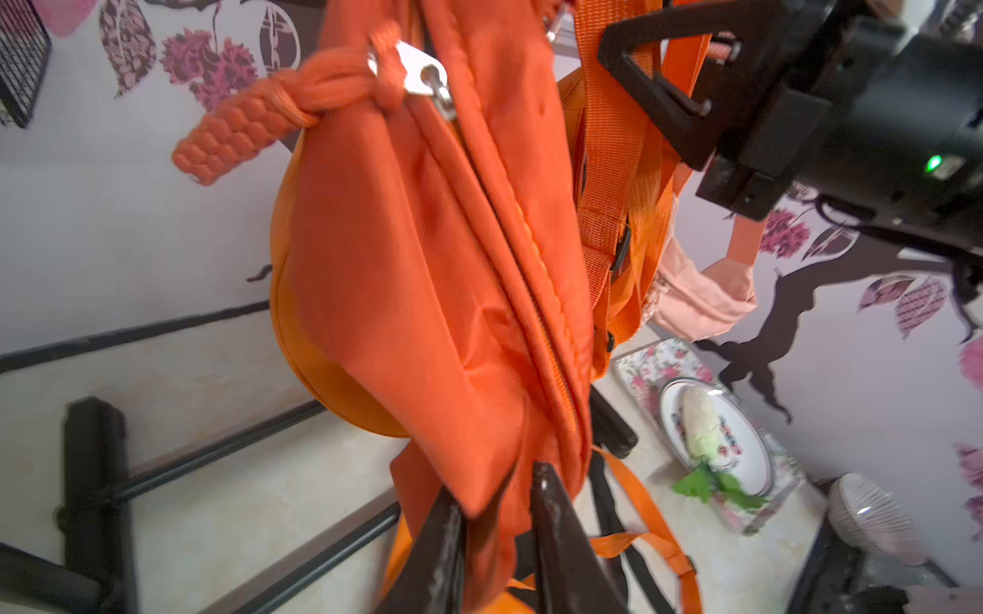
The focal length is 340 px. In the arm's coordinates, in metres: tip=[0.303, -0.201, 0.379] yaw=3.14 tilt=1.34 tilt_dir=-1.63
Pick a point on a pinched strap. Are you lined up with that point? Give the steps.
Pinched strap: at (274, 109)
Spot straight below the gripper: below the image
Gap right in the image ≈ -0.069 m
Gap up in the image ≈ 0.051 m
Image right, in the arm's axes = (cos(yaw), sin(yaw)) = (cos(3.14), sin(3.14)) = (-1.000, 0.002)
Image up, in the arm's axes = (-sin(yaw), cos(yaw)) = (-0.002, -1.000)
Move = gap right × image right + gap up × image up = -0.069 × (-1.000, 0.002) + 0.051 × (-0.002, -1.000) = (0.069, -0.051) m
New position = tip + move = (0.303, -0.201) + (0.069, -0.051) = (0.372, -0.252) m
Distance to move = √(0.069² + (-0.051)²) = 0.086 m
Lined up (within 0.02 m)? 0.086 ≥ 0.02, so no
